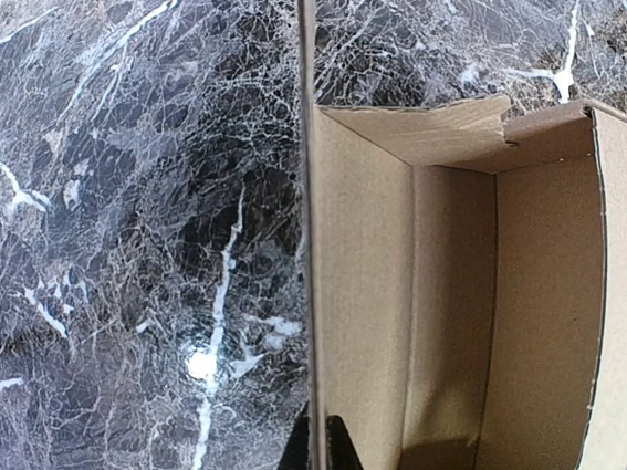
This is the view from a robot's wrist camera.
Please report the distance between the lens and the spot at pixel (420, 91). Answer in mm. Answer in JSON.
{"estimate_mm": 180}
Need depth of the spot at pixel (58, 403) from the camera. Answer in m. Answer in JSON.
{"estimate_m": 0.176}
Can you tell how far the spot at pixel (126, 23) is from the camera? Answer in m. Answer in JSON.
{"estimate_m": 0.179}
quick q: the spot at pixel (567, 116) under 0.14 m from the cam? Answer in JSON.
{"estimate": true}
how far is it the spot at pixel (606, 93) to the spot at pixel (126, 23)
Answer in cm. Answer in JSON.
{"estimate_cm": 30.0}
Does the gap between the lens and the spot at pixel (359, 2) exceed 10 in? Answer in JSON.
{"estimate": false}
